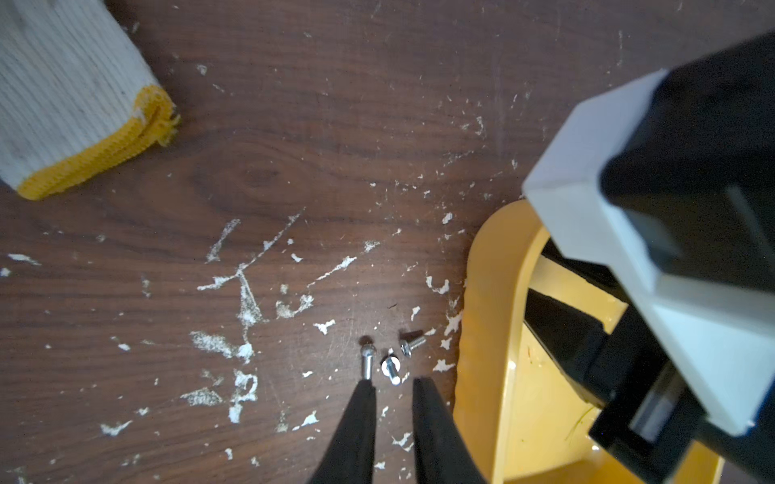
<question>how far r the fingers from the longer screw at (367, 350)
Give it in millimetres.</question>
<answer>The longer screw at (367, 350) sits 74 mm from the gripper's fingertips.</answer>
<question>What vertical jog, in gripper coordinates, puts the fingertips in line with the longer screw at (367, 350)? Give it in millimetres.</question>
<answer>The up/down offset of the longer screw at (367, 350) from the tool axis, in the gripper frame, is 44 mm down.</answer>
